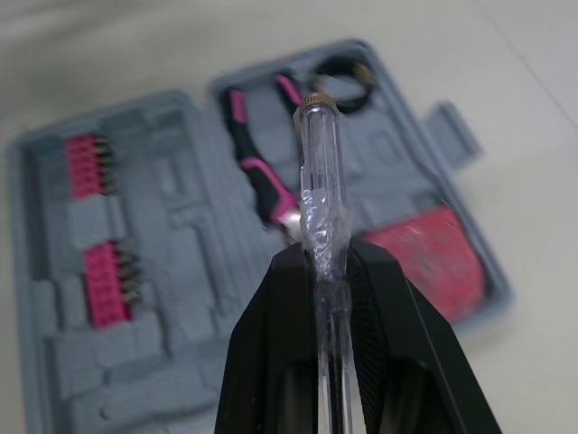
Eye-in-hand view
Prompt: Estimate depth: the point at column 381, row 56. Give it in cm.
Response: 26.5 centimetres

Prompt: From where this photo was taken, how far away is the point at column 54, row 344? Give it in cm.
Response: 18.7 centimetres

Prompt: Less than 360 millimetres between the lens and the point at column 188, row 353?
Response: yes

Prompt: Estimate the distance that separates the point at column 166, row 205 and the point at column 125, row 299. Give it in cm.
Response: 5.7 centimetres

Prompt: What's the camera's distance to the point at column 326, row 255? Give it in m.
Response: 0.090 metres

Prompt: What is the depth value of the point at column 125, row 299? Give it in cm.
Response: 19.1 centimetres

